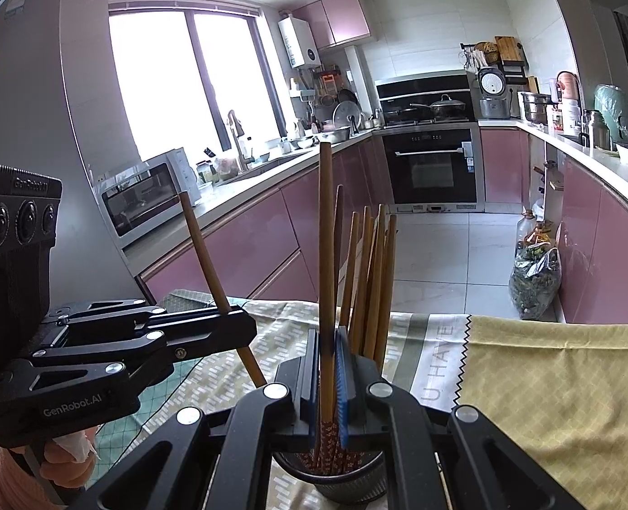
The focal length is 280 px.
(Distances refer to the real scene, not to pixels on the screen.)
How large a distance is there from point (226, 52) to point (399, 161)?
171.3cm

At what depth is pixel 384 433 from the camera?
2.44 inches

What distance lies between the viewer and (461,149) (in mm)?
1885

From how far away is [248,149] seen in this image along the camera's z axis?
165.6 cm

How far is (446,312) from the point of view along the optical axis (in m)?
1.28

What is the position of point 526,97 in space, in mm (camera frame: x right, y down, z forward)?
(1437, -1122, 1263)

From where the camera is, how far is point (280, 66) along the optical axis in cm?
201.6

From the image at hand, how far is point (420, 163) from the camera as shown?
7.002ft

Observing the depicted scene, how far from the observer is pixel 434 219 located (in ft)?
7.20

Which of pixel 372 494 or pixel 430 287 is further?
pixel 430 287

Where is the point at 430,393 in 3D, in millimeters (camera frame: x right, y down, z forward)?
(116, 138, 237)

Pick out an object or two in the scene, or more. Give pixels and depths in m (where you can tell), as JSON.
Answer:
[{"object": "holder", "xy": [333, 481], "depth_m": 0.115}, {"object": "near-vertical chopstick", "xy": [326, 250]}]

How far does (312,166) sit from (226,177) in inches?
19.92

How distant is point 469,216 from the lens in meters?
2.07

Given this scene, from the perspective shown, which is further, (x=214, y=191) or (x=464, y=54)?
(x=464, y=54)

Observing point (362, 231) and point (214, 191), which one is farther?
point (214, 191)

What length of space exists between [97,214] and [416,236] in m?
2.00

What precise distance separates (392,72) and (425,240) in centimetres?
173.5
